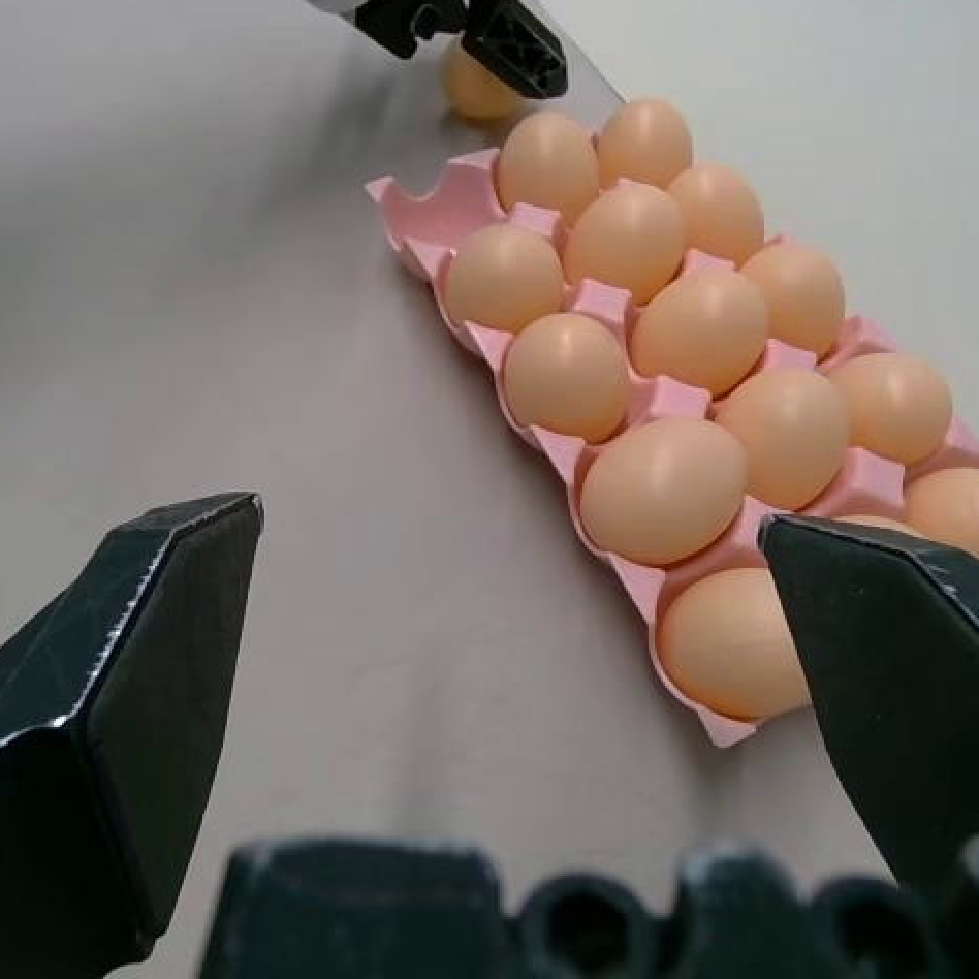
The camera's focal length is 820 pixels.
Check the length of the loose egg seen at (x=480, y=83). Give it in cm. 3.6 cm.
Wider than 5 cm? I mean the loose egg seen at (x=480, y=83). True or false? False.
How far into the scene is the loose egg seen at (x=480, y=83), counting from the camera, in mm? 369 mm.
